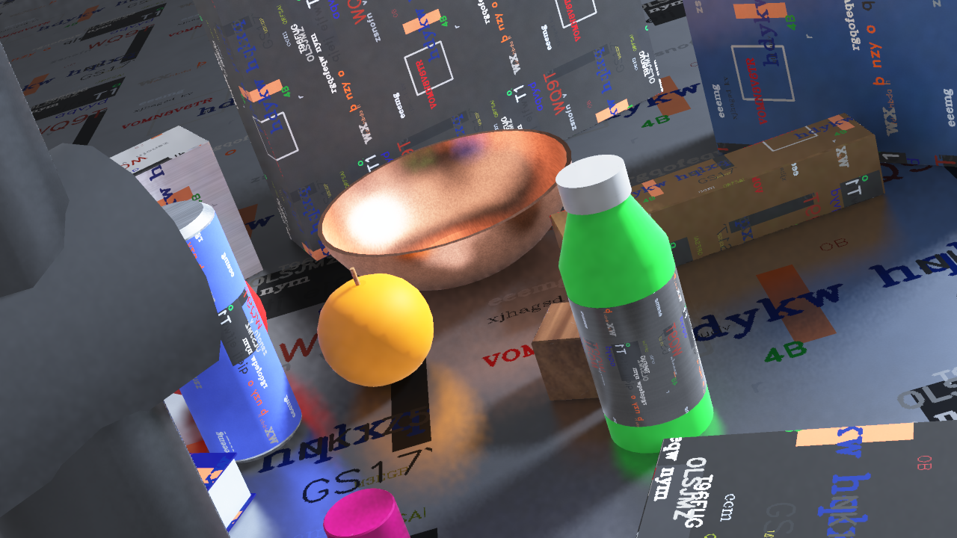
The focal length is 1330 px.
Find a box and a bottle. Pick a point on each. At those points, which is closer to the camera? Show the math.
Box: at (760, 188), depth ≈ 73.2 cm
Bottle: at (629, 309), depth ≈ 56.5 cm
Depths: 56.5 < 73.2
Closer to the camera: bottle
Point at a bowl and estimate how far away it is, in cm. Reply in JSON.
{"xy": [449, 208], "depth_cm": 87.9}
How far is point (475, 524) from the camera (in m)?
0.593
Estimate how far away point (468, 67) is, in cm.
90.5
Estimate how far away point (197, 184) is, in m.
0.872
